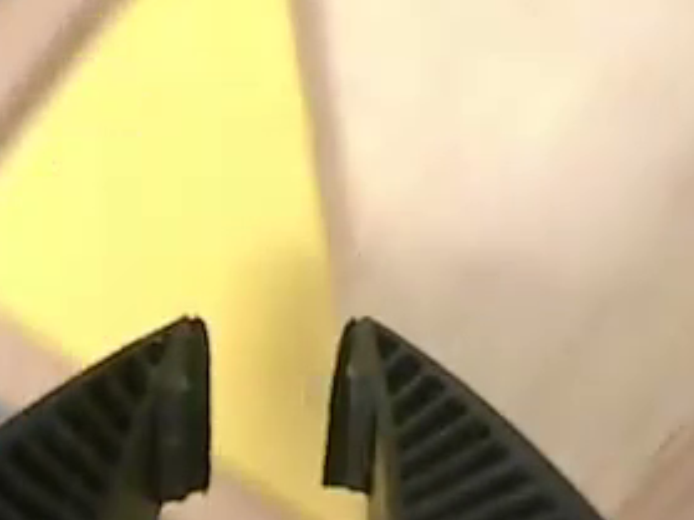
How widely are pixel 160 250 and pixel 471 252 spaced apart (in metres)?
0.042

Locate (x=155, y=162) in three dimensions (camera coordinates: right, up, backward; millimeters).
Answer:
(-25, 13, -149)

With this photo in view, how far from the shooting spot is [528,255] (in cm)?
15.7

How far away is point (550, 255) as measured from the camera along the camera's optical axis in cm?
15.8

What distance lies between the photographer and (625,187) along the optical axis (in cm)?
15.7

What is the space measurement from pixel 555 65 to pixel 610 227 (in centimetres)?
2.3

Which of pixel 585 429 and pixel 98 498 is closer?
pixel 98 498

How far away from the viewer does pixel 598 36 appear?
15.3cm

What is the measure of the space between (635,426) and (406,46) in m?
0.062

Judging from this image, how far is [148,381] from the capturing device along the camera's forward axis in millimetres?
114

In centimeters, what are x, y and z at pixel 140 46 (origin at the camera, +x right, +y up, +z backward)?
(-2.7, 2.8, -14.6)

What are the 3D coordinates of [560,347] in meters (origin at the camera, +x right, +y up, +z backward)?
(0.029, -0.012, -0.161)

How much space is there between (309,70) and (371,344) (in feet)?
0.149

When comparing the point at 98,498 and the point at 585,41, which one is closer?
the point at 98,498

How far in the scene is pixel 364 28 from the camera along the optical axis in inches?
5.89

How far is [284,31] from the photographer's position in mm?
148

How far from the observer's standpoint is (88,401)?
10.9 centimetres

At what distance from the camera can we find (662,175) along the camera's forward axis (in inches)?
6.18

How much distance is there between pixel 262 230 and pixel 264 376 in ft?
0.067

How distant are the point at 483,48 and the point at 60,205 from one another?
6.0 centimetres
